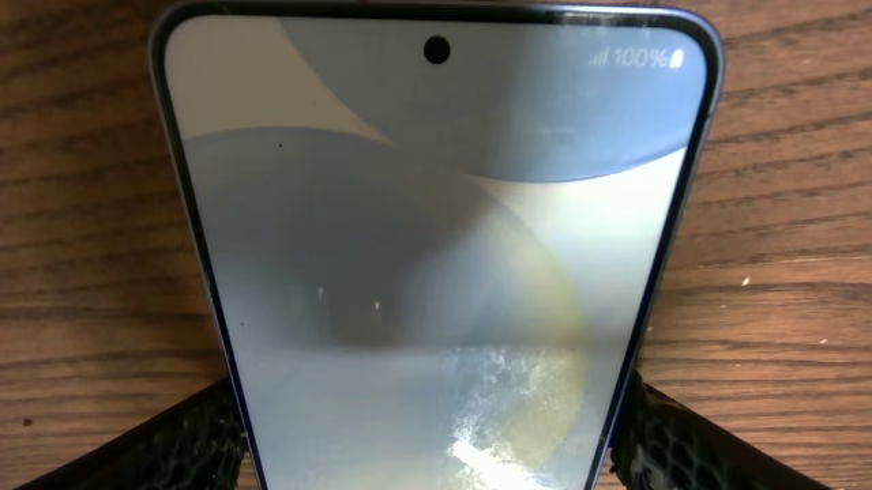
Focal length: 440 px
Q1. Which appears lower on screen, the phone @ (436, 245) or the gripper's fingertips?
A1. the gripper's fingertips

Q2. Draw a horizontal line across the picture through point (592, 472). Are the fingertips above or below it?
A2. above

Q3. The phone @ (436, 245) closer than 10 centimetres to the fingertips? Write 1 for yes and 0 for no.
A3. 1

